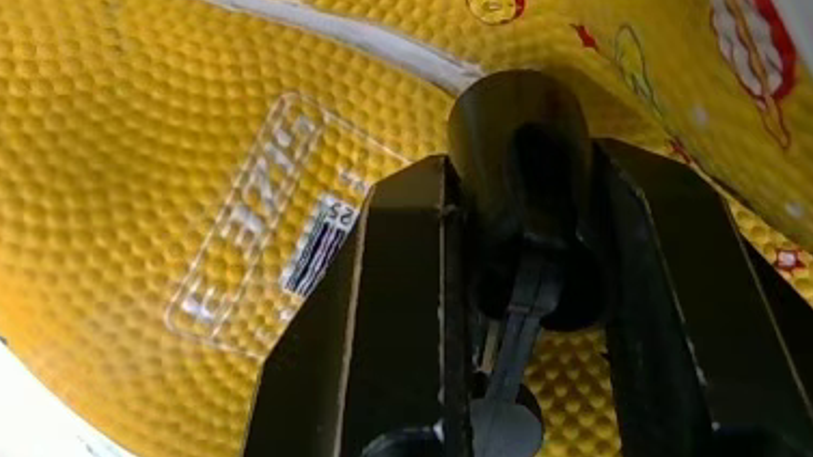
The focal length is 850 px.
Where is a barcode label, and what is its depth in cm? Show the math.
Position in the image: (320, 236)
Opposite edges: (293, 295), (342, 201)
Span in pixels = √((342 - 293)² + (295 - 201)²) = 106 px
Actual span ≈ 1.3 cm
Distance from the camera = focal length × actual span / span in pixels = 850 × 1.3 / 106 = 10.4 cm
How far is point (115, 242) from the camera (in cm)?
9.8
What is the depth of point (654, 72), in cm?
9.0
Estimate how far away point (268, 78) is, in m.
0.105
